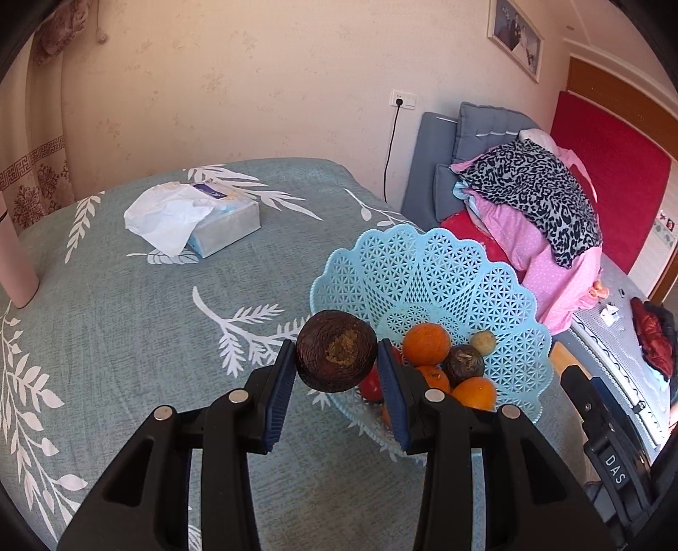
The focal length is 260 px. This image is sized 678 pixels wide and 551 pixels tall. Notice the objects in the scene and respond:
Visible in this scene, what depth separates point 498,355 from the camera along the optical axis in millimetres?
207

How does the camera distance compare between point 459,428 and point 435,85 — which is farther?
point 435,85

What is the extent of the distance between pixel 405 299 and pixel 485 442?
0.201 meters

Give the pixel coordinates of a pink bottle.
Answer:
(17, 254)

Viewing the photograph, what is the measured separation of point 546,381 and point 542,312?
1.033 m

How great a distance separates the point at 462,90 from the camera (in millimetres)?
1190

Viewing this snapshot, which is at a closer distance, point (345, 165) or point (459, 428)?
point (459, 428)

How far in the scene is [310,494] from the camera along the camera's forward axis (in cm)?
12.9

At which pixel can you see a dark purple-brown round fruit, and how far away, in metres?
(337, 350), 0.114 metres

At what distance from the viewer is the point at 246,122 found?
0.846 m

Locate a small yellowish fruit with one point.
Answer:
[484,341]

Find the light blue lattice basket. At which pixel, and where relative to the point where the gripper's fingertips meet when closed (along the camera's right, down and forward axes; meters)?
(428, 271), offset (0.096, -0.043, 0.130)

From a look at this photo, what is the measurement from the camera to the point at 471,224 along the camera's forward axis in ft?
4.039

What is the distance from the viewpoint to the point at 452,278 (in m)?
0.257

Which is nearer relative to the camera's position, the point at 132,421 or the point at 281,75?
the point at 132,421

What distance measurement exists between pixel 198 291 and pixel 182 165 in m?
0.868

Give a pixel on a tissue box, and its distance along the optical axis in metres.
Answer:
[220,221], 0.267 metres

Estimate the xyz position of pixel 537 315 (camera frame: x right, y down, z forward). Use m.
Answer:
(0.896, 0.160, 0.902)

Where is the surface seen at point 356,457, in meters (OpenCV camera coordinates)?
(0.014, 0.125, 0.153)

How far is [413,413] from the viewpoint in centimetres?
7.2

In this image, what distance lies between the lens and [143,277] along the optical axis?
0.773 feet

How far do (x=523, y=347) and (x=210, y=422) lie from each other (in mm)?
251
